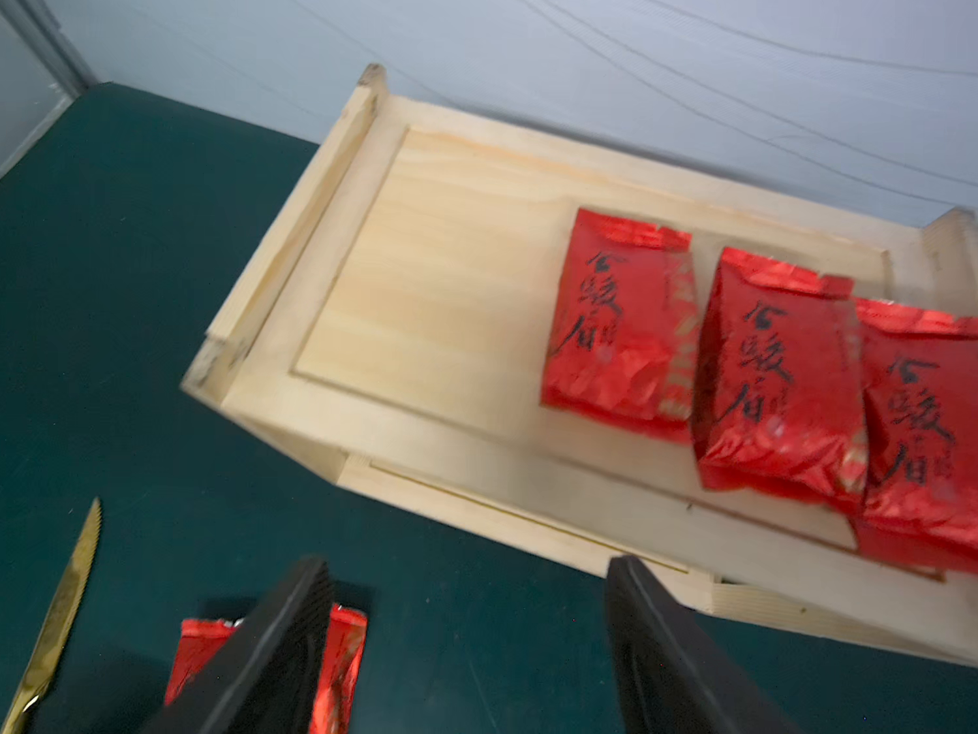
Query: To line the hand up with the gold knife at (55,630), how far left or right, and how far up or down?
(1) left by 29 cm and down by 23 cm
(2) right by 29 cm and up by 23 cm
(3) left by 29 cm and up by 23 cm
(4) right by 29 cm and down by 23 cm
Result: 1
Query: Determine the axial distance between the fingertips and the gold knife at (55,630).
(1) 8 cm
(2) 20 cm
(3) 13 cm
Result: 3
Query: Would you say the red foil tea bag at (955,510) is less than 6.8 cm from the gripper's fingertips?
(1) No
(2) Yes
Result: 1
